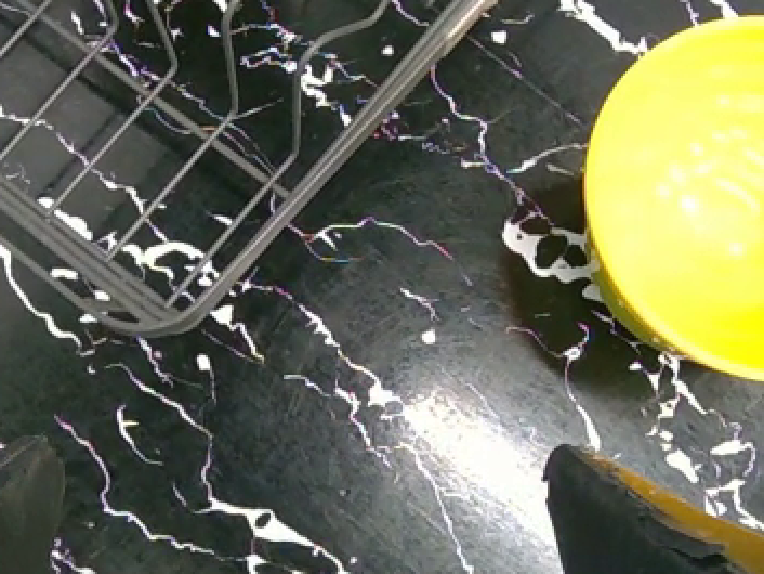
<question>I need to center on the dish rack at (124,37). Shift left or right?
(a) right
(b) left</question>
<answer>b</answer>
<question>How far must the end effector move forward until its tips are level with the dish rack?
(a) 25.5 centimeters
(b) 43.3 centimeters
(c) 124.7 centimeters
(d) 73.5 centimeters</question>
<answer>a</answer>
